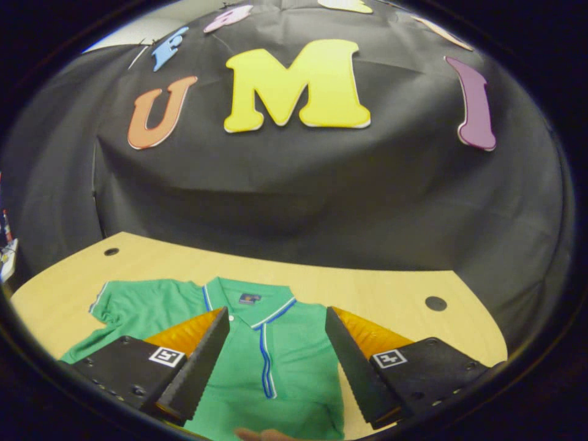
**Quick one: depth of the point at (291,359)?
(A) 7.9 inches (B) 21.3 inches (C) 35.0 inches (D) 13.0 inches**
A

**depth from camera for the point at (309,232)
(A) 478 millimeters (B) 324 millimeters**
A

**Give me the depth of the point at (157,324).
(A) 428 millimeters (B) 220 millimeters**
B

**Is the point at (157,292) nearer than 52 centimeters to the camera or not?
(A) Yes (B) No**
A

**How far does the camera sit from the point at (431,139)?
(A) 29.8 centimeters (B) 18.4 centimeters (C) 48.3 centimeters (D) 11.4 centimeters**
A

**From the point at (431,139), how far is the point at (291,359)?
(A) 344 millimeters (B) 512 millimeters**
B

